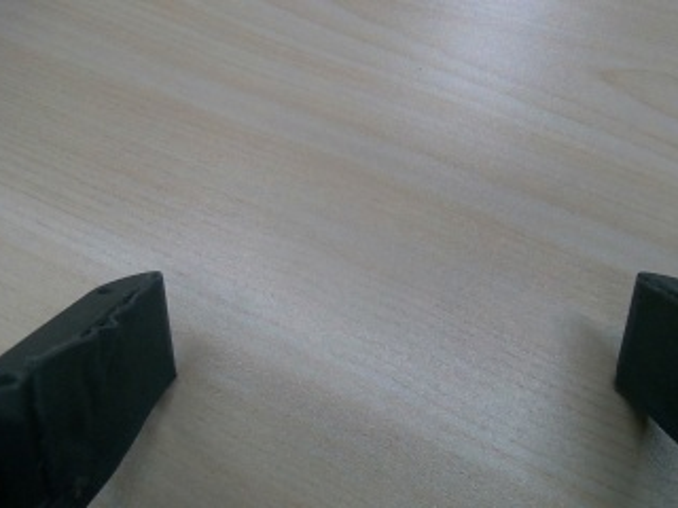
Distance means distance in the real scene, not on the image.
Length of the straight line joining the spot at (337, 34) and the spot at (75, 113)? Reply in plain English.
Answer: In the real scene, the spot at (337, 34) and the spot at (75, 113) are separated by 8.5 centimeters, point to point.
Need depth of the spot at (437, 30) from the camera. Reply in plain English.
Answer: Looking through the camera, the spot at (437, 30) is about 15.2 centimeters away.
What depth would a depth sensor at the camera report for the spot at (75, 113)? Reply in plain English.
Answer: Along the camera's viewing axis, the spot at (75, 113) is 13.9 centimeters out.
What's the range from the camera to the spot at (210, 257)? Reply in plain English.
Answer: The depth at the spot at (210, 257) is 11.8 centimeters.
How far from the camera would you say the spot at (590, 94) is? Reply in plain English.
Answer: The z-distance from the camera to the spot at (590, 94) is 13.9 centimeters.
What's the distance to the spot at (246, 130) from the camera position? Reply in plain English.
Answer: The z-distance from the camera to the spot at (246, 130) is 13.5 centimeters.
